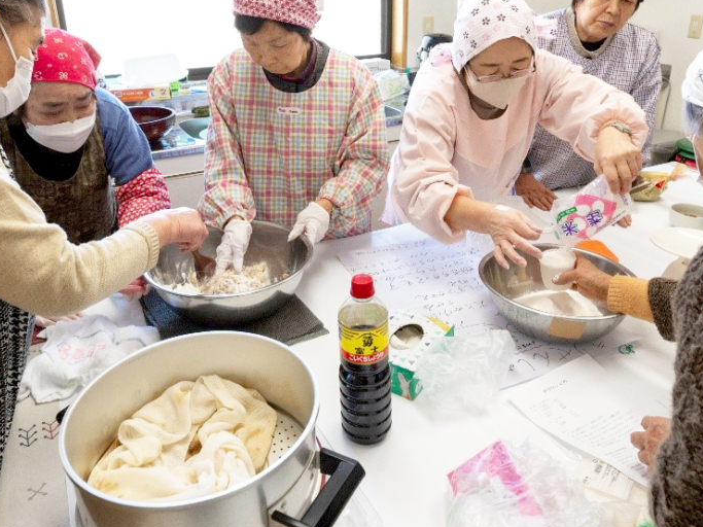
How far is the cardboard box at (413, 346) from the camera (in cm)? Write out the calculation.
Endpoints: (411, 311), (411, 400)
Actual size ~ 16.1 cm
Size in the image = 400 - 311 = 89 px
Focal length ~ 570 px
Distance = focal length * actual size / size in the image = 570 * 16.1 / 89 = 103.1 cm
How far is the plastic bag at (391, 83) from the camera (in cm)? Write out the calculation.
Endpoints: (378, 87), (408, 77)
Actual size ~ 18.2 cm
Size in the image = sqrt((408 - 378)**2 + (87 - 77)**2) = 32 px
Distance = focal length * actual size / size in the image = 570 * 18.2 / 32 = 324.2 cm
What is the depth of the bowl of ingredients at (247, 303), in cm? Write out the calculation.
Endpoints: (143, 276), (313, 252)
Actual size ~ 39.6 cm
Size in the image = sqrt((313 - 143)**2 + (276 - 252)**2) = 172 px
Distance = focal length * actual size / size in the image = 570 * 39.6 / 172 = 131.2 cm
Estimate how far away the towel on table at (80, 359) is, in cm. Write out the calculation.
Endpoints: (18, 395), (141, 306)
Actual size ~ 29.0 cm
Size in the image = sqrt((141 - 18)**2 + (395 - 306)**2) = 152 px
Distance = focal length * actual size / size in the image = 570 * 29.0 / 152 = 108.8 cm
